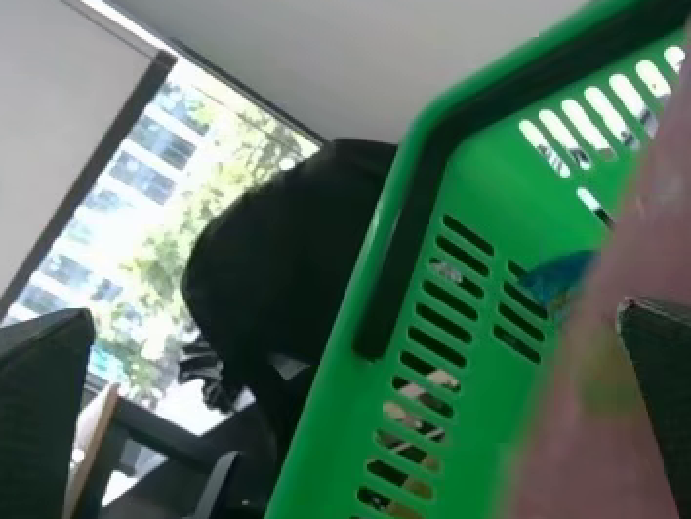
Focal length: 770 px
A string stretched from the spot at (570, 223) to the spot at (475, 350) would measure 0.094 metres.
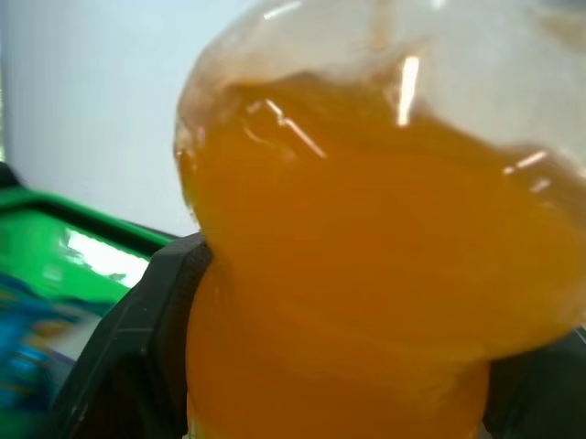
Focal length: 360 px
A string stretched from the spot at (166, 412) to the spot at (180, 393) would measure 0.004 metres.
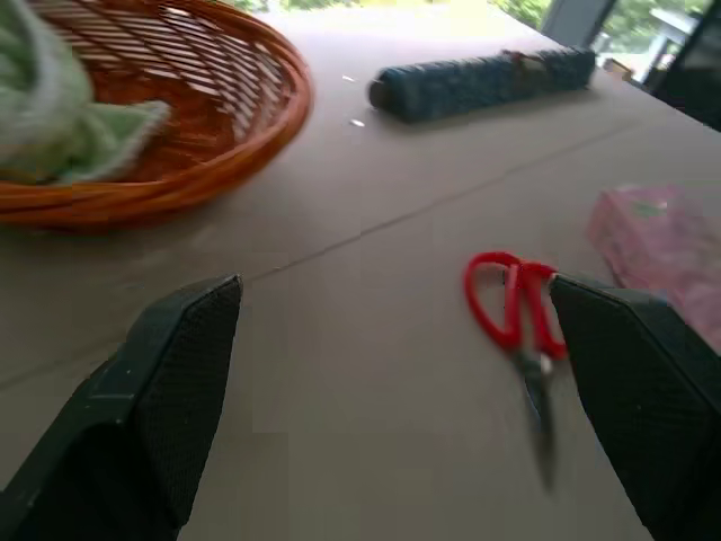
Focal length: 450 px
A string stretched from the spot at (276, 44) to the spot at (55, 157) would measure 0.162 metres.
